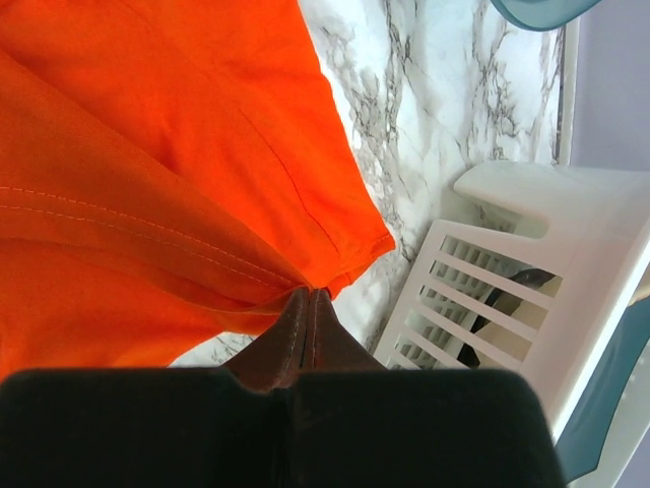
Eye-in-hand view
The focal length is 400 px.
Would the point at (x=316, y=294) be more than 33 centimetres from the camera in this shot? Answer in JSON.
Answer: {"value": false}
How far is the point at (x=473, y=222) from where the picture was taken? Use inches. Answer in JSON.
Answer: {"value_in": 15.2}
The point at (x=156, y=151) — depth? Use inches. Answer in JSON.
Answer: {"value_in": 7.6}
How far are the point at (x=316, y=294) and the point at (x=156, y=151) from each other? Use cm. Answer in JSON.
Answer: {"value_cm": 11.5}
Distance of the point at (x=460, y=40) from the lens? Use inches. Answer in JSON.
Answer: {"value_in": 11.8}
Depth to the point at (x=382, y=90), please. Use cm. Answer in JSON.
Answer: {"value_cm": 27.3}
